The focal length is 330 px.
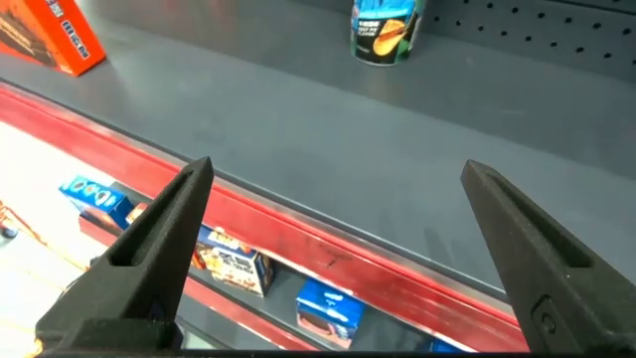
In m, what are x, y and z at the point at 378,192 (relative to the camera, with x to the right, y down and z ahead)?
(0.047, 0.011, 0.255)

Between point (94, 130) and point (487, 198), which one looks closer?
point (487, 198)

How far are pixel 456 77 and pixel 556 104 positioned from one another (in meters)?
0.103

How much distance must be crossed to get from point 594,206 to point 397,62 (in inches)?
9.23

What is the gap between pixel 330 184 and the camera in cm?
26.3

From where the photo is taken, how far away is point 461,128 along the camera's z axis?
30.9 centimetres

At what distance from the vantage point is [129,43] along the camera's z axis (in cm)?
38.4

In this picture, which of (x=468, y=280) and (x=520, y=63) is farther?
(x=520, y=63)

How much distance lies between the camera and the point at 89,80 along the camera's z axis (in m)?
0.338

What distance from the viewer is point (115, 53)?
14.56 inches

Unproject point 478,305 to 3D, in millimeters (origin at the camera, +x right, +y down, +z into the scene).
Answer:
(100, 79, 200)

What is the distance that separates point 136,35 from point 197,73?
0.118 m

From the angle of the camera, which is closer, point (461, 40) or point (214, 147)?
point (214, 147)

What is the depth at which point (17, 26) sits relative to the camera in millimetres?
314

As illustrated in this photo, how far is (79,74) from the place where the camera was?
0.339 metres

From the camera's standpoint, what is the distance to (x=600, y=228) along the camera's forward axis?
0.229 m

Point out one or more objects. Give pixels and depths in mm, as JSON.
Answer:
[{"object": "shelf", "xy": [297, 129], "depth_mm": 308}]
